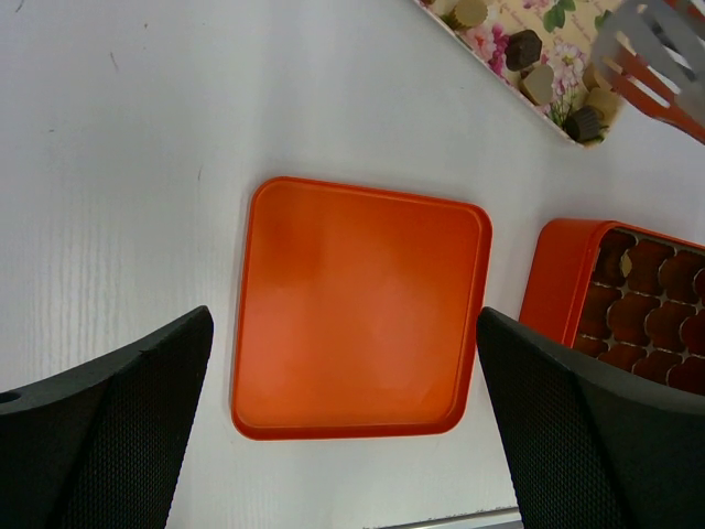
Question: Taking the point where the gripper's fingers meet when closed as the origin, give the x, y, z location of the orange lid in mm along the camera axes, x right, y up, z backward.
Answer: (11, 8, -171)

